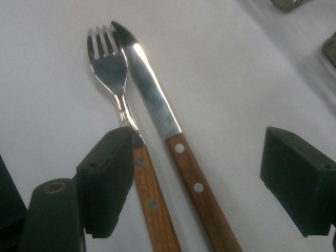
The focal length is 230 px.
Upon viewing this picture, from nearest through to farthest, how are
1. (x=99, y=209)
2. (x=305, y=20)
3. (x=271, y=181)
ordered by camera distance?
(x=99, y=209) < (x=271, y=181) < (x=305, y=20)

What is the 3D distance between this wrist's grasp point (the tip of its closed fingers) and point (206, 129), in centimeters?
5.4

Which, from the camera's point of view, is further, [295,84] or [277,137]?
[295,84]

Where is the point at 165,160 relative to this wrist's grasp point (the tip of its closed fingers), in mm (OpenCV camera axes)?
(-15, 16, 45)

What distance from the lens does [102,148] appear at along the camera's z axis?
0.266 ft

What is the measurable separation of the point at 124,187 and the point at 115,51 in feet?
0.35

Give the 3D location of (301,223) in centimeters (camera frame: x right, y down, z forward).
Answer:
(4.3, 3.1, 7.1)

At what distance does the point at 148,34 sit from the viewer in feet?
0.60

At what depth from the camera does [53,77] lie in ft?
0.57

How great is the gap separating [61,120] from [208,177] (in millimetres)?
111

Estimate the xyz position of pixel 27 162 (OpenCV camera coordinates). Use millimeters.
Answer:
(-95, 25, 157)

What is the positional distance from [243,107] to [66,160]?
0.432 ft

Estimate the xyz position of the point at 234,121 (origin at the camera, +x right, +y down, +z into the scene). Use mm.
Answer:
(49, -3, 165)

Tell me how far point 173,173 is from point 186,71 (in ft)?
0.26

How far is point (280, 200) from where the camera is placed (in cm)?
8.3

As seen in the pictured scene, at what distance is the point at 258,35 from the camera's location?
0.607 feet

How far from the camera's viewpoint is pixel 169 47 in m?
0.18

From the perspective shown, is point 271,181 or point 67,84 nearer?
point 271,181

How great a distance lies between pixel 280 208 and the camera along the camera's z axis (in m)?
0.15

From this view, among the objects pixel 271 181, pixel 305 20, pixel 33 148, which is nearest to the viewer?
pixel 271 181

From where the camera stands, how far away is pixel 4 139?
0.16m

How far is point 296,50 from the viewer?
0.18 meters

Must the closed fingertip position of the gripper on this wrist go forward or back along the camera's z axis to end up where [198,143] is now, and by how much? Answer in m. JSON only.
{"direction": "forward", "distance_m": 0.049}

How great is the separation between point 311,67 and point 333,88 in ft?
0.08

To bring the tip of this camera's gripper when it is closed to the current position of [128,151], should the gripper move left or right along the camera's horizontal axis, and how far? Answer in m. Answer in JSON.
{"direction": "left", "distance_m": 0.029}

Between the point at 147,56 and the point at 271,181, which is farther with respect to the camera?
the point at 147,56

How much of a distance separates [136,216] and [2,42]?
16.7 centimetres
